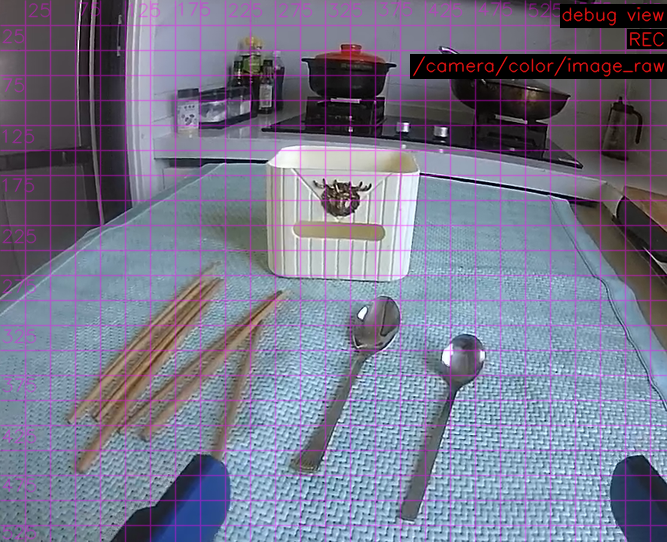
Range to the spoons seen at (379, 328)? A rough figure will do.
41cm
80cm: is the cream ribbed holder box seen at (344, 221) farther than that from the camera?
no
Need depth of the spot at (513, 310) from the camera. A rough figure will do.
47cm
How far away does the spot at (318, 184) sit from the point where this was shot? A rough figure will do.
47cm
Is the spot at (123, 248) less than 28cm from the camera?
no
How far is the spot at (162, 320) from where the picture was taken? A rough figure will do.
44cm
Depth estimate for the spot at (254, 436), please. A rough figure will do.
30cm
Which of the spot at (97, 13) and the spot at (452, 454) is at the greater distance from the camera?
the spot at (97, 13)
